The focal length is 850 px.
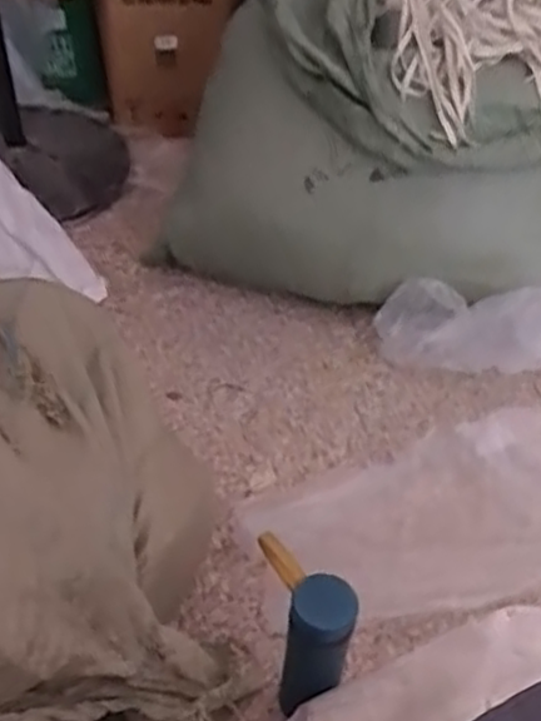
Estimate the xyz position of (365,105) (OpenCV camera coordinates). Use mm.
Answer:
(119, -305, 1154)

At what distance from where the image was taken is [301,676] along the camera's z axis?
816mm

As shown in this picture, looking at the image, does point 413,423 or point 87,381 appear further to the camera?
point 413,423

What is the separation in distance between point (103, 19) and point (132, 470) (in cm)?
91.7

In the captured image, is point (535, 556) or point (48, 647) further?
point (535, 556)

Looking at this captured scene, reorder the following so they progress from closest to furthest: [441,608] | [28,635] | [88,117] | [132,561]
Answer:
1. [28,635]
2. [132,561]
3. [441,608]
4. [88,117]

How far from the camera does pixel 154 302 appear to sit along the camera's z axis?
135.1 cm

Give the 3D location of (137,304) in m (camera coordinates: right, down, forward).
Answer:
(-0.204, -0.075, 1.352)

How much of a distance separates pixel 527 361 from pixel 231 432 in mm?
435

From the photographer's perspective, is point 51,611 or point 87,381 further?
point 87,381

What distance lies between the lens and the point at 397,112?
3.740 feet

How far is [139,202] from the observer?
1475mm

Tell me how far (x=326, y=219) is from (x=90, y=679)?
0.757 metres

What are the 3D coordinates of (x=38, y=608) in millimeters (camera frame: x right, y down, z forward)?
(-175, 187, 617)

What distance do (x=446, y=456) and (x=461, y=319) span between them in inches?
8.39

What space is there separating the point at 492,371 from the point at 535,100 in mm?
348

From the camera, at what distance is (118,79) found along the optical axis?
1609mm

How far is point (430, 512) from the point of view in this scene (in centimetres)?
109.9

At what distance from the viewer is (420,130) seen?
3.873ft

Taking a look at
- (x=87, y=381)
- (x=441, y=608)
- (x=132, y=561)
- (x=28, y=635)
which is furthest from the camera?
(x=441, y=608)

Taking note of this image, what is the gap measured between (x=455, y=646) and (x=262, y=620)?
286mm

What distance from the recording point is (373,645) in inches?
37.91

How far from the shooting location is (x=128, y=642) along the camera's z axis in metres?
0.687
